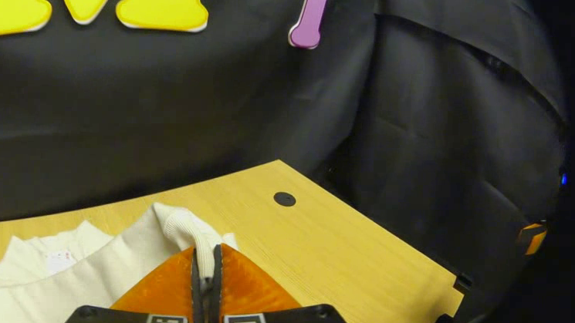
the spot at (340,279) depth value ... 37.9 cm
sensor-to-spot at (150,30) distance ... 25.5 cm
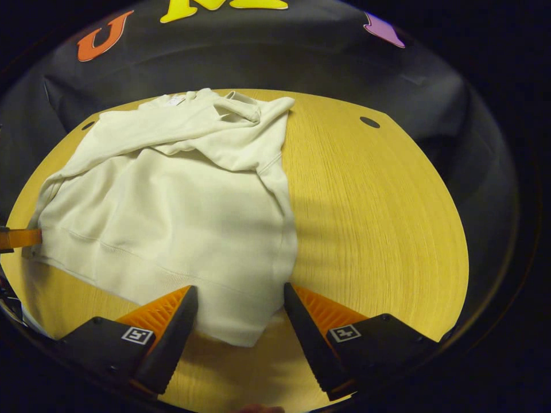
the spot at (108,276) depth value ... 10.8 cm
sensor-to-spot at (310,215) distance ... 18.7 cm
